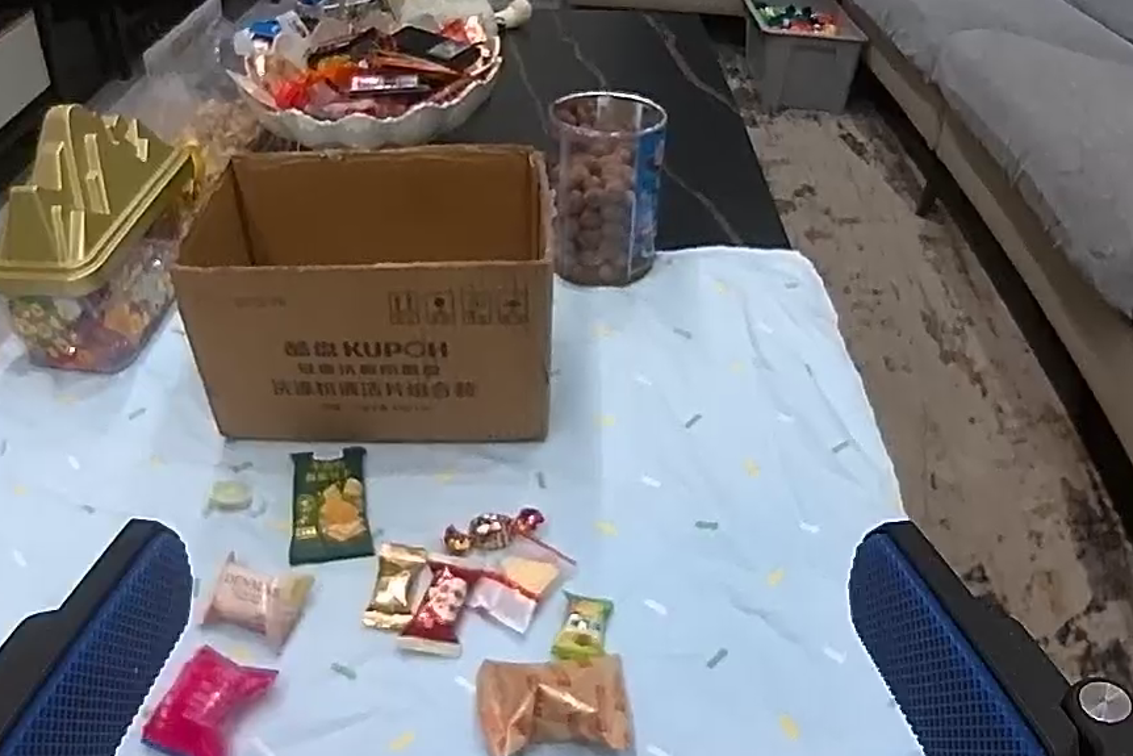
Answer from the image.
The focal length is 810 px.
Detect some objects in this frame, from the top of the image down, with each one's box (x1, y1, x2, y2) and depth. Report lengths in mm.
clear plastic jar: [552, 91, 666, 285], 622 mm
brown cardboard box: [172, 146, 552, 442], 466 mm
clear plastic jar: [7, 213, 181, 373], 588 mm
dark green snack packet: [289, 447, 375, 565], 492 mm
small gold candy packet: [363, 543, 430, 632], 449 mm
small red candy packet: [397, 559, 485, 656], 421 mm
small green candy packet: [551, 596, 614, 661], 418 mm

